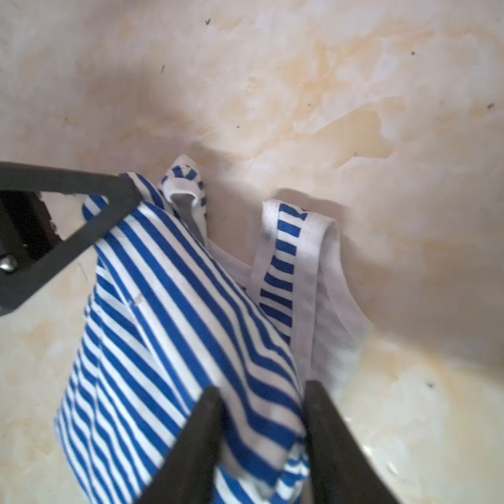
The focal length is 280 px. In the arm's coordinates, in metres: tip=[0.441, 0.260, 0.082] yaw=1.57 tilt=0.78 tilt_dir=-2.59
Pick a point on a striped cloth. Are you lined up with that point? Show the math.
Striped cloth: at (177, 334)
Where the gripper would land, going straight down: (258, 407)
Error right in the image ~ -0.036 m
Error up in the image ~ 0.021 m
Image right, in the arm's axes = (cos(yaw), sin(yaw)) = (cos(1.57), sin(1.57)) = (0.001, 1.000)
Image up, in the arm's axes = (-sin(yaw), cos(yaw)) = (-1.000, 0.001)
Move = error right * image right + error up * image up = -0.036 * (0.001, 1.000) + 0.021 * (-1.000, 0.001) = (-0.021, -0.036) m
New position = tip + move = (0.441, 0.260) + (-0.021, -0.036) = (0.420, 0.224) m
Distance to move = sqrt((-0.021)**2 + (-0.036)**2) = 0.042 m
Lined up (within 0.02 m)? 0.042 >= 0.02, so no
